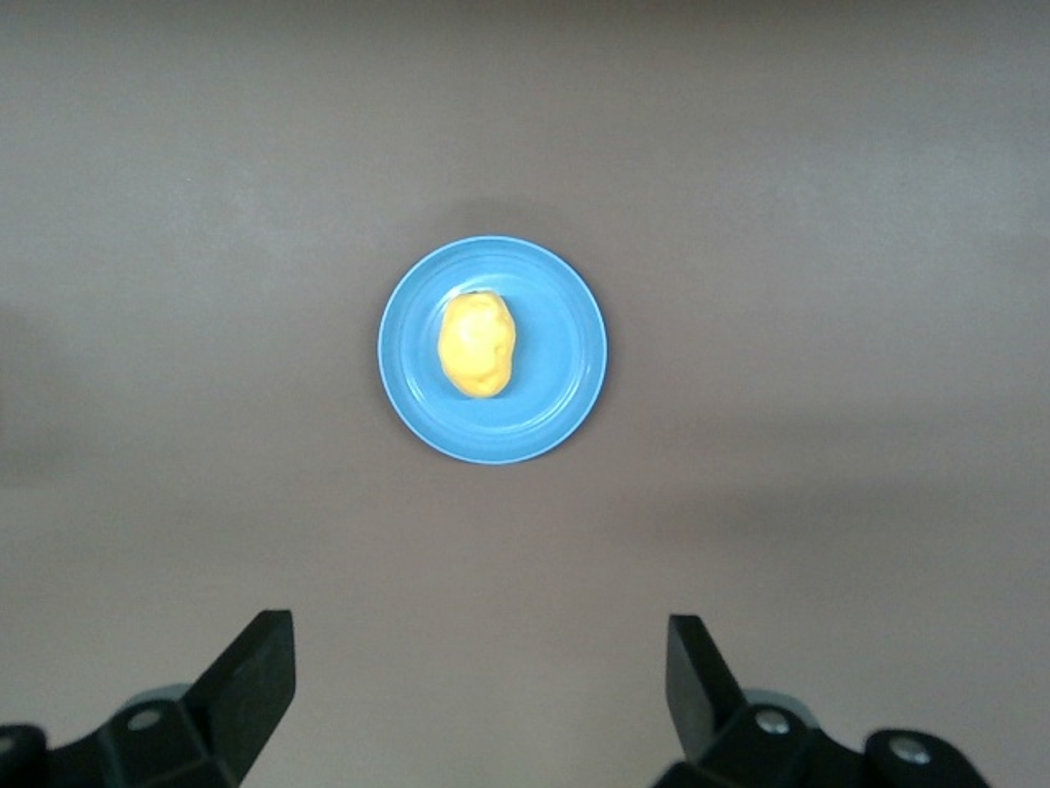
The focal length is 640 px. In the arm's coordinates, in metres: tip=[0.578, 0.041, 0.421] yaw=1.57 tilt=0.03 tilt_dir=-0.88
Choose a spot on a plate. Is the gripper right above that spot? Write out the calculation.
Plate: pixel (548, 398)
Spot straight below the gripper: (522, 400)
Offset right in the picture ≈ 0.024 m
Offset up in the picture ≈ 0.003 m
Picture right, in the arm's axes = (cos(yaw), sin(yaw)) = (cos(1.57), sin(1.57)) = (0.001, 1.000)
Picture up, in the arm's axes = (-sin(yaw), cos(yaw)) = (-1.000, 0.001)
Move = offset right · picture right + offset up · picture up = 0.024 · (0.001, 1.000) + 0.003 · (-1.000, 0.001) = (-0.003, 0.024) m
Goal = tip + move = (0.578, 0.041) + (-0.003, 0.024) = (0.575, 0.065) m
Distance to move = √((-0.003)² + 0.024²) = 0.024 m
Lined up (within 0.02 m)? 0.024 ≥ 0.02, so no
